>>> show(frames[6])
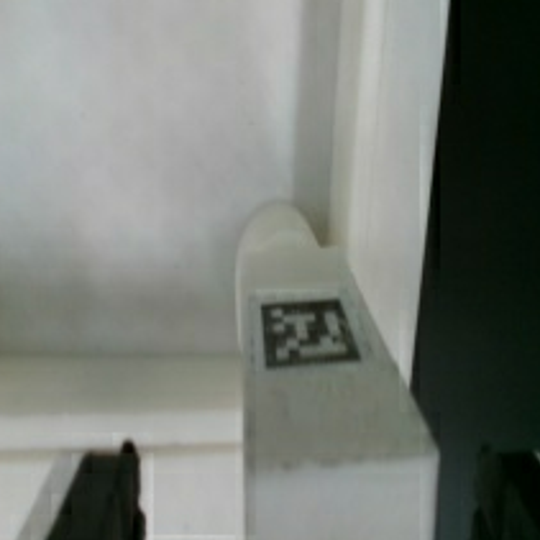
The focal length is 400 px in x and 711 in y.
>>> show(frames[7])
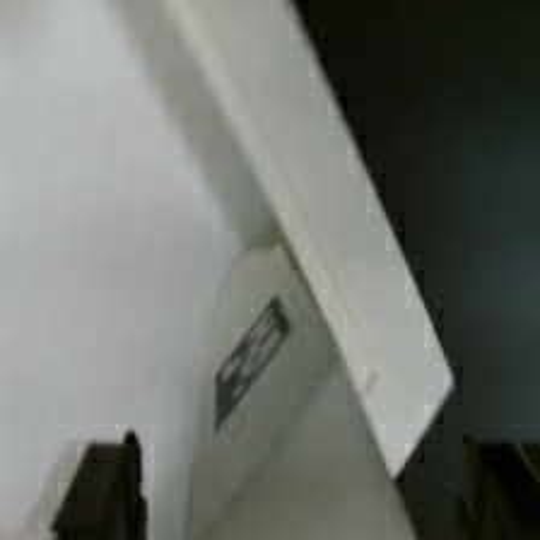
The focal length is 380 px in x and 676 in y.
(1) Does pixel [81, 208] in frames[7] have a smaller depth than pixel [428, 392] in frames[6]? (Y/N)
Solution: Y
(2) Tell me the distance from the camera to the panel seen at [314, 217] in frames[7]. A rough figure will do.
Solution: 121 mm
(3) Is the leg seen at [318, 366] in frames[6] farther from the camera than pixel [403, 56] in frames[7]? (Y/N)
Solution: N
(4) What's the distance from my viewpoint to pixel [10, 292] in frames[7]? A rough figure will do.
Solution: 137 mm
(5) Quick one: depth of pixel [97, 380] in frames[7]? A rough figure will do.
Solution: 143 mm
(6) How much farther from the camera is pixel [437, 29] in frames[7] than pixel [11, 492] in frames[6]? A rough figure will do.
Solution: 23 mm
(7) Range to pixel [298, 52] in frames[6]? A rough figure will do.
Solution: 144 mm
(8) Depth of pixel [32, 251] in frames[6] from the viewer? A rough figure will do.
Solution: 143 mm
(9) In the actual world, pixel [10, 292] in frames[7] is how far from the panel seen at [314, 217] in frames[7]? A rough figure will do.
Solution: 110 mm
